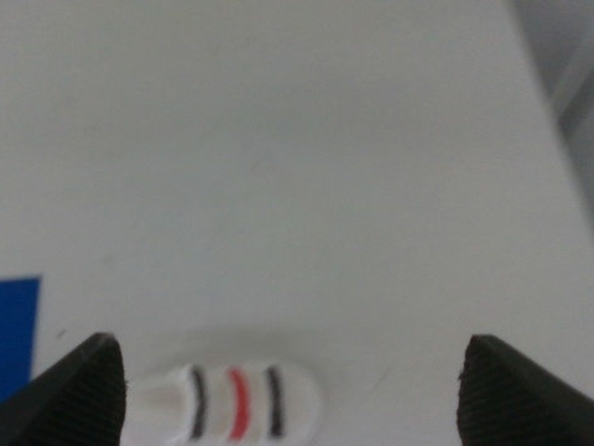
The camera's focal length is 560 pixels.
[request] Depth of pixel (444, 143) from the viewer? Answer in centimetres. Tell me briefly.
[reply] In camera coordinates, pixel (444, 143) has a depth of 45.1 cm.
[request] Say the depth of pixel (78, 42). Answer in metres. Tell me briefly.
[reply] The range from the camera to pixel (78, 42) is 0.518 m.
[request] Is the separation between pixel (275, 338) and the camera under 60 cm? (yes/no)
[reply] Yes.
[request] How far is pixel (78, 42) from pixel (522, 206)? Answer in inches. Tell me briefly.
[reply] Straight-line distance, pixel (78, 42) to pixel (522, 206): 16.3 in.
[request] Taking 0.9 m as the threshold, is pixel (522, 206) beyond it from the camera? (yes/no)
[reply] No.
